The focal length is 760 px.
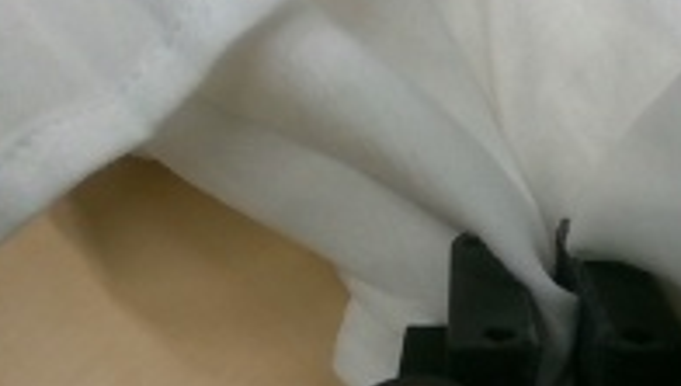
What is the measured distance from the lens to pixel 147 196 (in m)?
0.164

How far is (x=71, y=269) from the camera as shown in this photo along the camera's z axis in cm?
15.8

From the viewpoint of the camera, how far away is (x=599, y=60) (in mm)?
107

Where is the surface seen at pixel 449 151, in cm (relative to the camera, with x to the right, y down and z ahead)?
(1.4, -0.5, 9.7)

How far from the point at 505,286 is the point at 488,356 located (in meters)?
0.015

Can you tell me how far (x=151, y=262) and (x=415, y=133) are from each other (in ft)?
0.256

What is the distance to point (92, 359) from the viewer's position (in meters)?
0.147

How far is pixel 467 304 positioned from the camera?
0.267 ft

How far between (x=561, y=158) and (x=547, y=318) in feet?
0.088

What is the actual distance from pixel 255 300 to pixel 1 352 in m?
0.048

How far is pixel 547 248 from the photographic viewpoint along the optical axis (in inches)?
3.77

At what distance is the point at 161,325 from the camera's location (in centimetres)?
14.8

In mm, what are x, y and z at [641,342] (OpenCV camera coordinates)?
(31, 15, 73)

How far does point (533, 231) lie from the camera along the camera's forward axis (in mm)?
96

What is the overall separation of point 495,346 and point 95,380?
9.6 centimetres

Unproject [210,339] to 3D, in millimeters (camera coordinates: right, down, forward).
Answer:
(-24, 28, 145)

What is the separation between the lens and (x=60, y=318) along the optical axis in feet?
0.501
